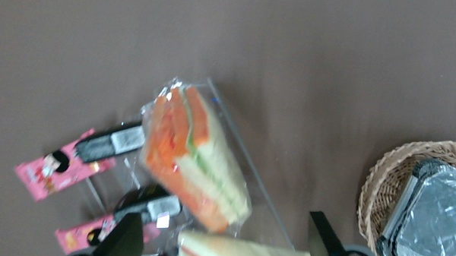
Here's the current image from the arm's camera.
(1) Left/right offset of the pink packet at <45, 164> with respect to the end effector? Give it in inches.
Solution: Probably 9.8in left.
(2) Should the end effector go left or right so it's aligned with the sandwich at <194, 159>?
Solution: That's left.
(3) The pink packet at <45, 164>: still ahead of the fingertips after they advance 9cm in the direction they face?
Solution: Yes
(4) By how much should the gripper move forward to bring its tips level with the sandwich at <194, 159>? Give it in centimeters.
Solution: Roughly 4.7cm.
